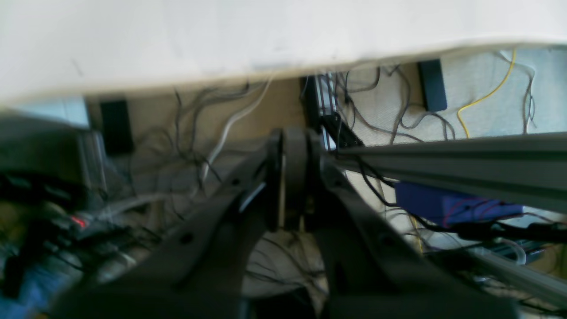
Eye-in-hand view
From the viewpoint of this photo, the spot at 95,45 is 13.5 centimeters away.
From the viewpoint of this photo, the spot at 146,49 is 13.7 centimeters away.
From the viewpoint of this photo, the spot at 113,68 is 13.5 centimeters away.
From the viewpoint of this photo, the spot at 561,21 is 15.9 centimeters away.
